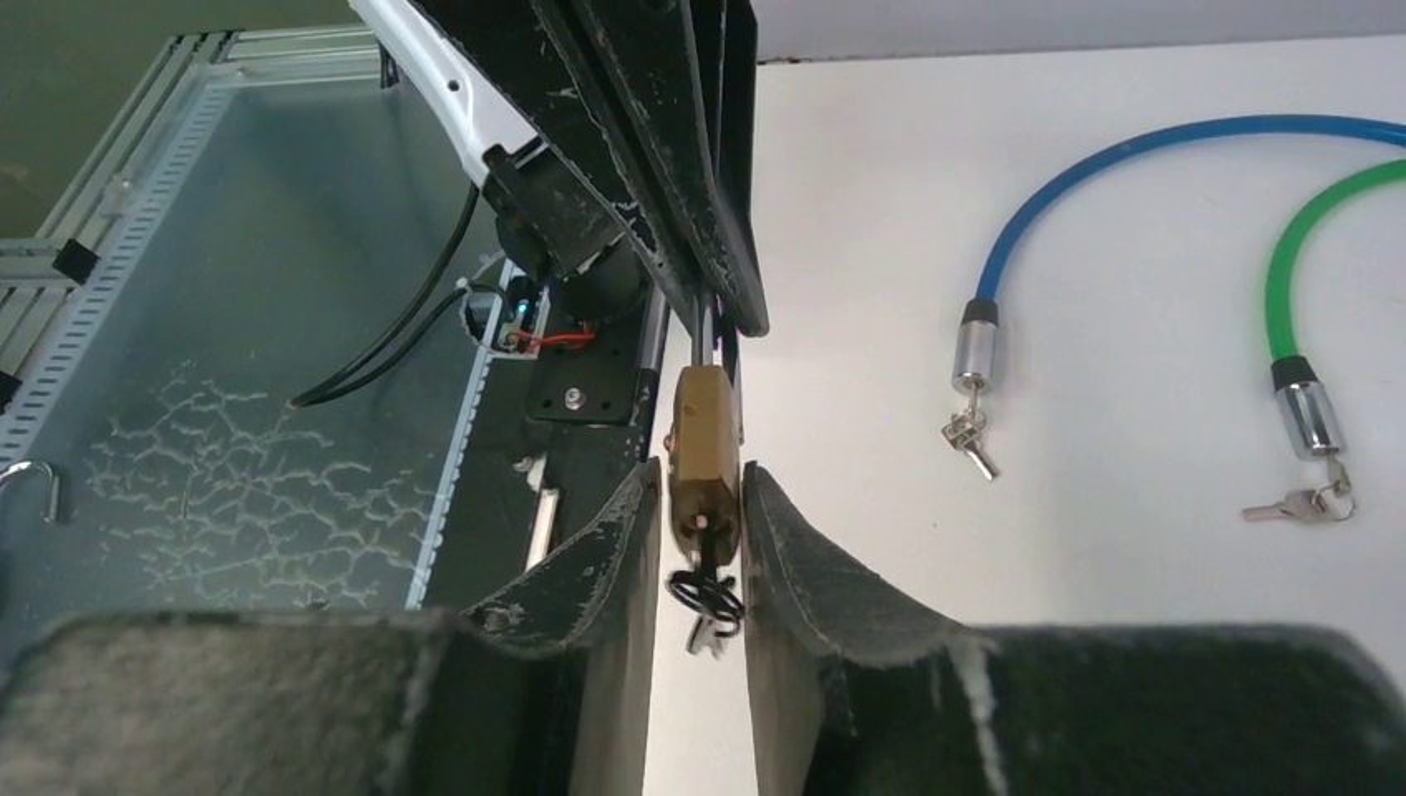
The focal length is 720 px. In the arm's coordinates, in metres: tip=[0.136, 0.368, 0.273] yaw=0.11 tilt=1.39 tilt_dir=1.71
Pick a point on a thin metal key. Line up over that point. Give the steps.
Thin metal key: at (969, 422)
Where the gripper would land: (701, 479)
Offset right in the picture ≈ 0.115 m
Offset up in the picture ≈ 0.132 m
Picture right, in the arm's axes = (cos(yaw), sin(yaw)) = (cos(0.11), sin(0.11)) = (0.994, 0.110)
Picture up, in the arm's axes = (-sin(yaw), cos(yaw)) = (-0.110, 0.994)
Move = offset right * picture right + offset up * picture up = 0.115 * (0.994, 0.110) + 0.132 * (-0.110, 0.994) = (0.100, 0.144) m
Goal = tip + move = (0.136, 0.368) + (0.100, 0.144) = (0.236, 0.512) m
Length of the move = sqrt(0.100^2 + 0.144^2) = 0.175 m
Lined up before the move (within 0.02 m)? 0.175 >= 0.02, so no
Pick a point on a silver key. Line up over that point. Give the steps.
Silver key: at (1300, 506)
Where the gripper would land: (701, 479)
Offset right in the picture ≈ 0.279 m
Offset up in the picture ≈ 0.072 m, after correcting for the viewing angle (in raw pixels, the point is below the landing spot)
Picture right, in the arm's axes = (cos(yaw), sin(yaw)) = (cos(0.11), sin(0.11)) = (0.994, 0.110)
Picture up, in the arm's axes = (-sin(yaw), cos(yaw)) = (-0.110, 0.994)
Move = offset right * picture right + offset up * picture up = 0.279 * (0.994, 0.110) + 0.072 * (-0.110, 0.994) = (0.269, 0.102) m
Goal = tip + move = (0.136, 0.368) + (0.269, 0.102) = (0.405, 0.470) m
Length of the move = sqrt(0.269^2 + 0.102^2) = 0.288 m
Lined up before the move (within 0.02 m)? 0.288 >= 0.02, so no
